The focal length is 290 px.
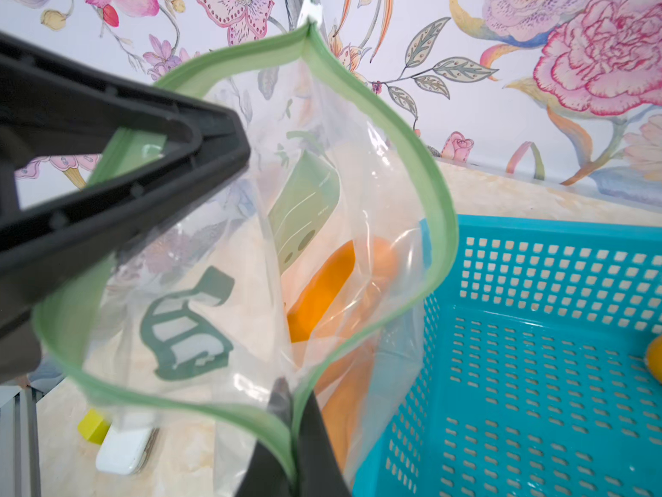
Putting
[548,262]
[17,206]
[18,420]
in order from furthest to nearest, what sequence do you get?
[18,420] → [548,262] → [17,206]

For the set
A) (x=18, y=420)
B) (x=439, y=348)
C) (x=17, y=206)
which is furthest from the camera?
(x=18, y=420)

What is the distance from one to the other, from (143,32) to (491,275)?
51.5cm

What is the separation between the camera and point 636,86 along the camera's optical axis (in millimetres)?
344

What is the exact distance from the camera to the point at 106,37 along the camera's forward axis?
0.33 meters

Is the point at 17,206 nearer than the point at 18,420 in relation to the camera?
Yes

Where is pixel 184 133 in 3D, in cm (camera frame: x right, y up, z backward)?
(-3.7, 2.7, -6.7)

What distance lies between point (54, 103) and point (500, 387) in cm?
35.4

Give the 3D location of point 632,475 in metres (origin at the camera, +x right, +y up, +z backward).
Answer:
(0.217, -0.154, -0.245)

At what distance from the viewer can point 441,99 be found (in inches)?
19.01

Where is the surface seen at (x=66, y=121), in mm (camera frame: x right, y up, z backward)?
(-61, 27, -58)

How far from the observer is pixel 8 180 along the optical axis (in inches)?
2.33

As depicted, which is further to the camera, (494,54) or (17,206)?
(494,54)

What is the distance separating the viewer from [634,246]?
25.6 cm

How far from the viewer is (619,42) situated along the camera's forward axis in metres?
0.33

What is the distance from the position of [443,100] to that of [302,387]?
51.6 cm

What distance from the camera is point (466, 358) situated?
1.031ft

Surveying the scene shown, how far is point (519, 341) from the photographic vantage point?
1.035 feet

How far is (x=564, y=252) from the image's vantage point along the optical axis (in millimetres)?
278

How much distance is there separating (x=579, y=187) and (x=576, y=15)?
211mm

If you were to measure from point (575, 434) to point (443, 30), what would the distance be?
0.46 metres

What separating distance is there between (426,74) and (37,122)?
0.52m

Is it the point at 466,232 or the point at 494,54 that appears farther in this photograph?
the point at 494,54
